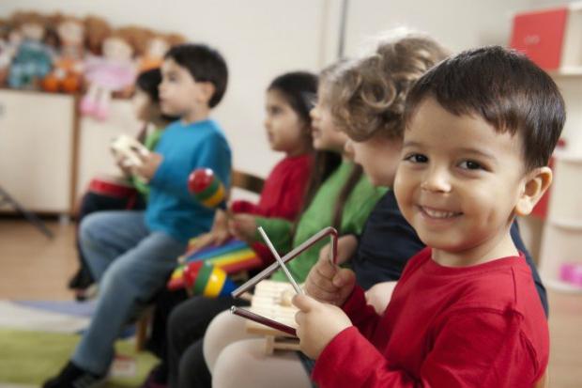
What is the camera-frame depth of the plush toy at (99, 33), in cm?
346.7
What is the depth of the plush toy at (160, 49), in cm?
352.1
